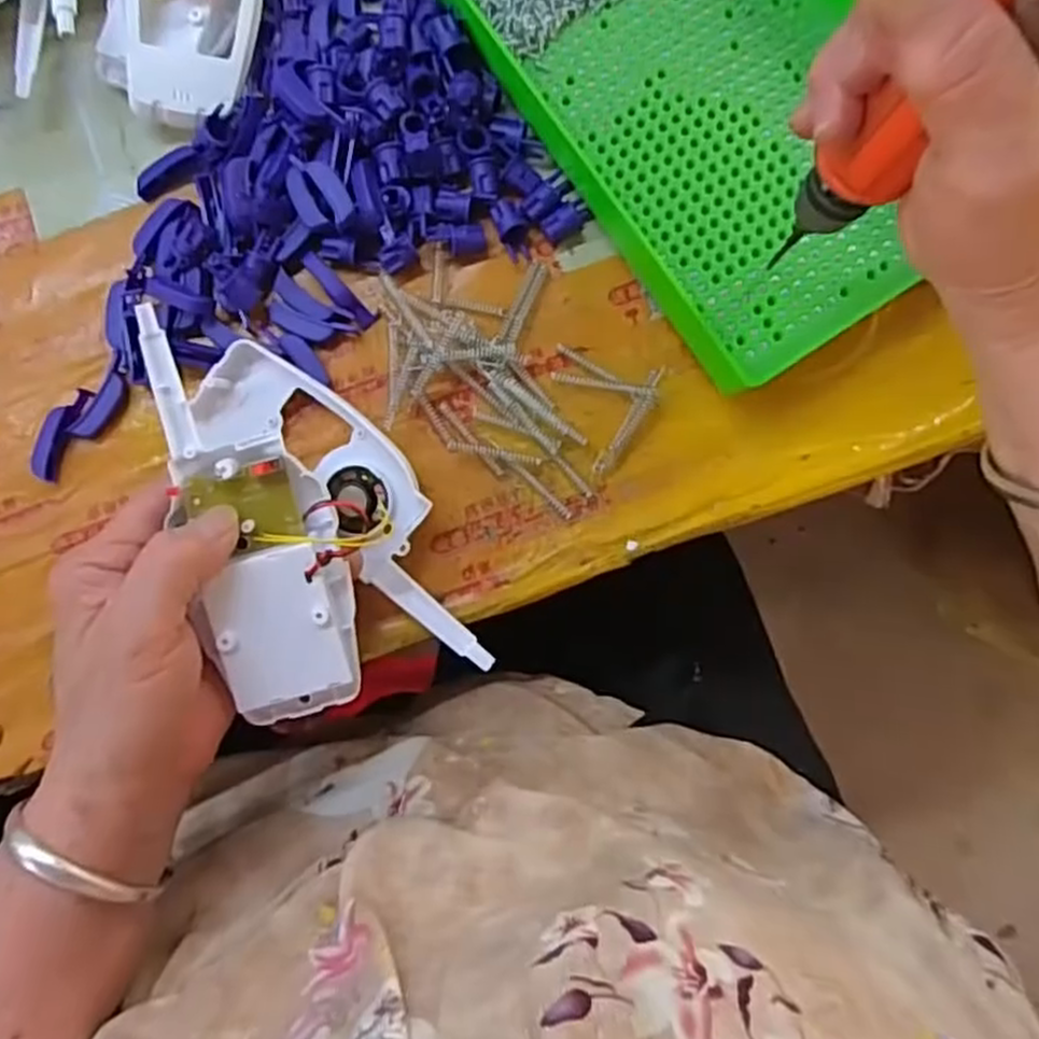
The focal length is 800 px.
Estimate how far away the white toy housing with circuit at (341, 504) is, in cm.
32.2
